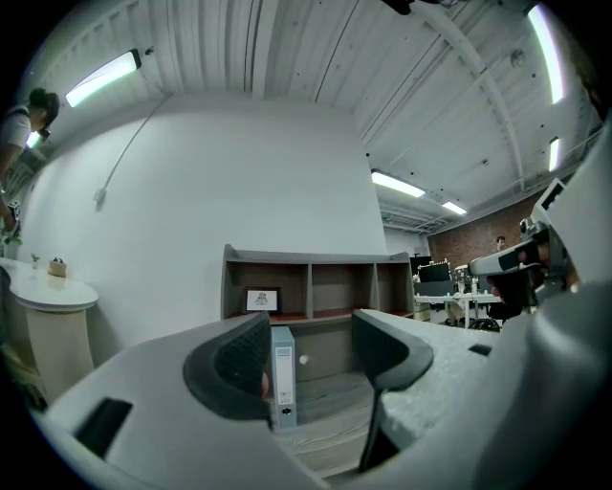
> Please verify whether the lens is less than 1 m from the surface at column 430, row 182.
no
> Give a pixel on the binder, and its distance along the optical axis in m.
column 283, row 375, 0.32 m
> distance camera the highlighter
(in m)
There isn't a highlighter in this view.
